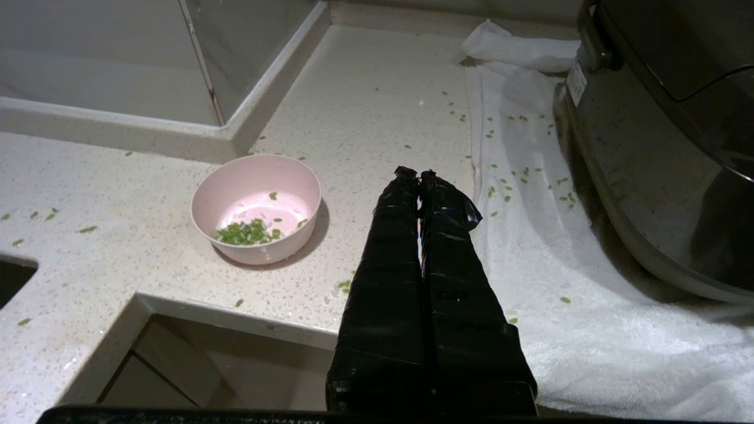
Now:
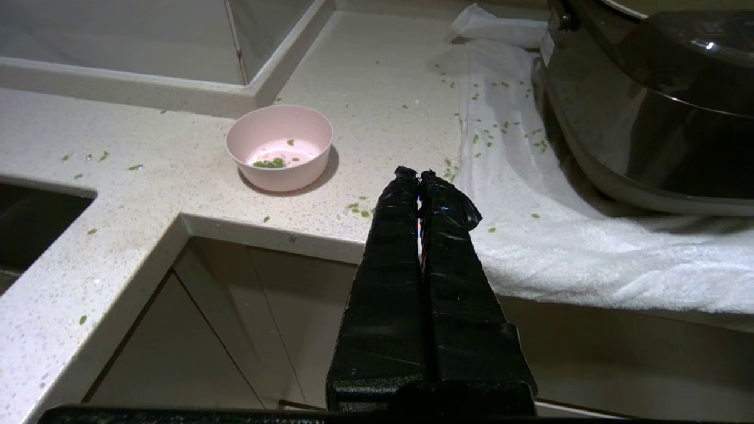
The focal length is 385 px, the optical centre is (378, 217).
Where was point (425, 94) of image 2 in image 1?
[432, 130]
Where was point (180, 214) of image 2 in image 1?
[136, 295]
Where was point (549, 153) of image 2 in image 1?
[579, 211]
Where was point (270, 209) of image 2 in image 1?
[245, 288]
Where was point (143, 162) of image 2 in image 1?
[98, 222]
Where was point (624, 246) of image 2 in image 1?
[677, 344]
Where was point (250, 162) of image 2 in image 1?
[224, 224]
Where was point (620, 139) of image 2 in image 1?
[680, 221]
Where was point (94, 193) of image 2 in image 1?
[35, 264]
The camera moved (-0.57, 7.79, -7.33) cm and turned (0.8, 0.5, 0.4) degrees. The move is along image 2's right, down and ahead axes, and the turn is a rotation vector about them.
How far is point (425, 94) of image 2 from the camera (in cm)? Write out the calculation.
In image 1: (432, 130)
Lens distortion: small
Corrected for the turn = (432, 130) rotated by (-0.8, -0.5, -0.4) degrees = (428, 135)
Parallax in y = 135 - 94 = 41 px
Pixels from centre = 135 - 217 = -82 px
Depth = (focal length * move down - pixels from centre * move ahead) / parallax = (385 * 7.79 - (-82) * (-7.33)) / 41 = (2999.15 - 601.06) / 41 = 2398.09 / 41 = 58.5 cm
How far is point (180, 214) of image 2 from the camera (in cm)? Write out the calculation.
In image 1: (136, 295)
Lens distortion: small
Corrected for the turn = (136, 295) rotated by (-0.8, -0.5, -0.4) degrees = (131, 303)
Parallax in y = 303 - 214 = 89 px
Pixels from centre = 303 - 217 = 86 px
Depth = (focal length * move down - pixels from centre * move ahead) / parallax = (385 * 7.79 - 86 * (-7.33)) / 89 = (2999.15 - (-630.38)) / 89 = 3629.53 / 89 = 40.8 cm
